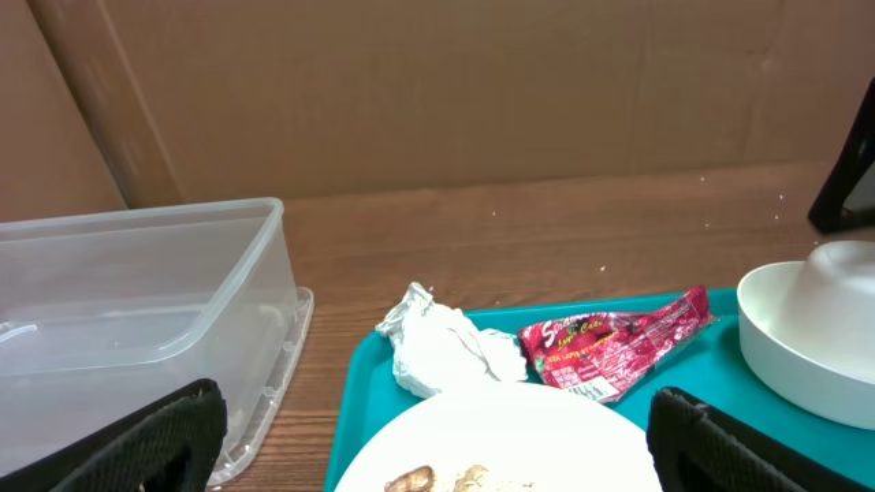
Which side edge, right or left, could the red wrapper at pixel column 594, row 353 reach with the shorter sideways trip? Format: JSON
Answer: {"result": "right"}
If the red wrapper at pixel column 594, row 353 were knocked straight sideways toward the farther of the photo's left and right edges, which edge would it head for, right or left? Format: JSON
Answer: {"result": "left"}
